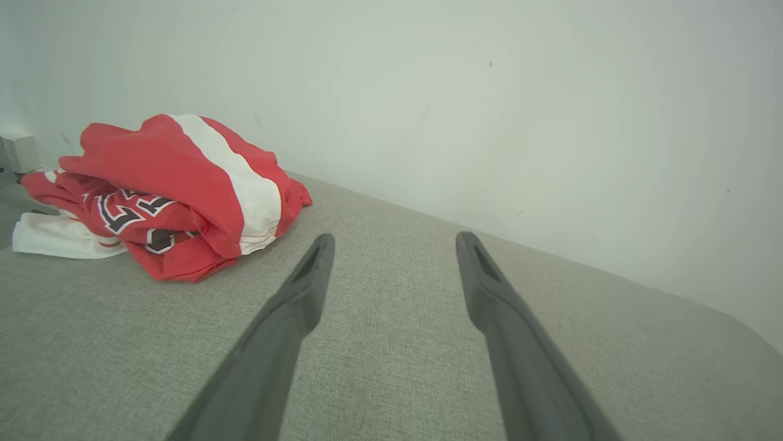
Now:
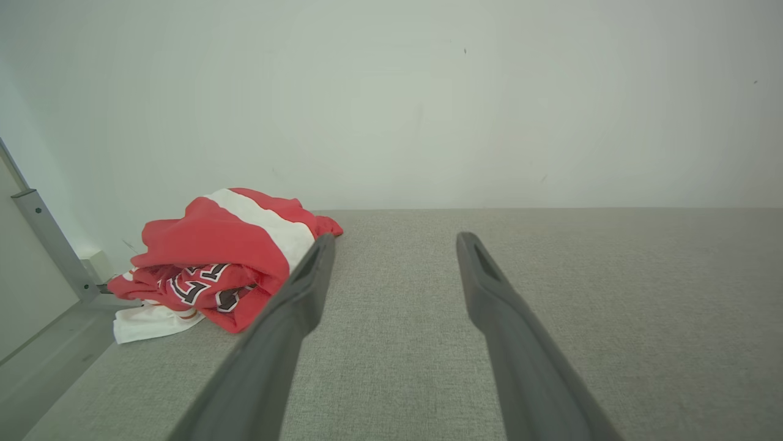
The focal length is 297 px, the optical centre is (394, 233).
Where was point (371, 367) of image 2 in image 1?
[304, 361]
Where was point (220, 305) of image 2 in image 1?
[150, 243]
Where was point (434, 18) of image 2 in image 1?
[473, 21]
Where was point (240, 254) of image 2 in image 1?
[191, 194]
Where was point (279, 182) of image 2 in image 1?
[260, 129]
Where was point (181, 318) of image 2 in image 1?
[99, 244]
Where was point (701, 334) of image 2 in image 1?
[627, 409]
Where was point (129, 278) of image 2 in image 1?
[52, 179]
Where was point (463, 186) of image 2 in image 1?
[445, 197]
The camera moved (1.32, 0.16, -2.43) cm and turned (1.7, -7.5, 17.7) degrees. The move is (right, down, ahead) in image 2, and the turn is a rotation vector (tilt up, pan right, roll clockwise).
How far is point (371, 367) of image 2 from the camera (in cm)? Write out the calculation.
In image 1: (304, 361)
Lens distortion: small
With the camera's turn undone = (304, 361) rotated by (-1.7, 7.5, -17.7) degrees = (387, 384)
Shift in y = 384 - 367 = 17 px
Pixels from centre = 384 - 233 = 151 px
Depth = (focal length · move down - pixels from centre · move ahead) / shift = (297 · 0.16 - 151 · (-2.43)) / 17 = (47.52 - (-366.93)) / 17 = 414.45 / 17 = 24.4 cm
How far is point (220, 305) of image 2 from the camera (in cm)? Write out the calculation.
In image 1: (150, 243)
Lens distortion: too large to triangulate
Estimated depth ≈ 28.0 cm
